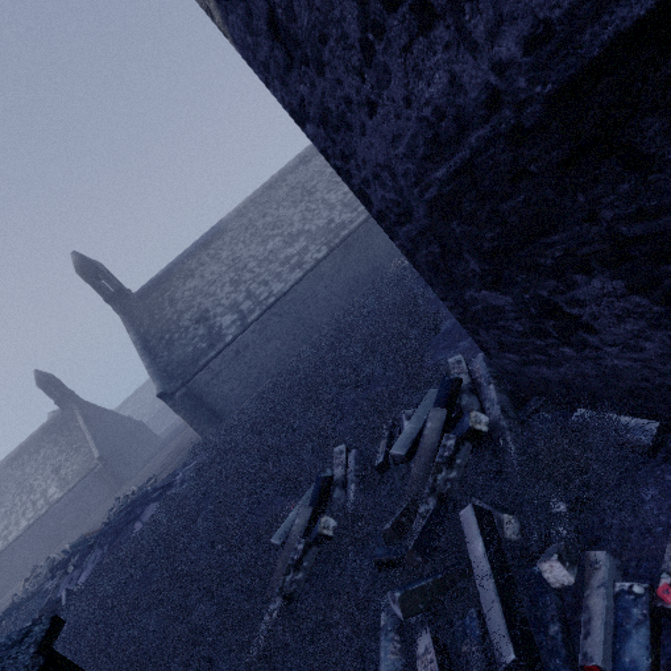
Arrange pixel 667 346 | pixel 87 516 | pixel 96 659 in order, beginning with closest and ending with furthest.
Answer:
pixel 667 346
pixel 96 659
pixel 87 516

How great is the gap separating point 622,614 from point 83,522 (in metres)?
43.5

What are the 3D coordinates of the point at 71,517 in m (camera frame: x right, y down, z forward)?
(-22.28, 15.48, 35.88)

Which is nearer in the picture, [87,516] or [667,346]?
[667,346]

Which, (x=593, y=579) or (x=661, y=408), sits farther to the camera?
(x=661, y=408)

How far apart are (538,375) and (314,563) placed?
9.89ft

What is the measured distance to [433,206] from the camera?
316 cm

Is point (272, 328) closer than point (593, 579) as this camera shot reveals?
No

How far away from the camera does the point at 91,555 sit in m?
15.1

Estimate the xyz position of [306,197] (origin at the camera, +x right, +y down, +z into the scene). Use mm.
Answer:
(-1736, -8492, 26606)

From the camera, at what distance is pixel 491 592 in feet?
8.25

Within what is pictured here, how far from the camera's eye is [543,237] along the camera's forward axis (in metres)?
2.47

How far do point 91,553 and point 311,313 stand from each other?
46.9ft

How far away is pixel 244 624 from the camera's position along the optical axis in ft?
13.9

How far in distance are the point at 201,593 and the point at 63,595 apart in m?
10.1

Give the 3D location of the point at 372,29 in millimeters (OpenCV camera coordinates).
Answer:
(207, -1665, 2385)

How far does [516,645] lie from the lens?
2.21 m

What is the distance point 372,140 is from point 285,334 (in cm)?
2011

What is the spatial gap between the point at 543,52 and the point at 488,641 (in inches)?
122

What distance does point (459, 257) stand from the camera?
134 inches

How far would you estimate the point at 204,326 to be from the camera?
2359 centimetres

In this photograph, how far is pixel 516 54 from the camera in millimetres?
1819

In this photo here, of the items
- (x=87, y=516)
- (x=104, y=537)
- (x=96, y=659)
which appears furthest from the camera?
(x=87, y=516)
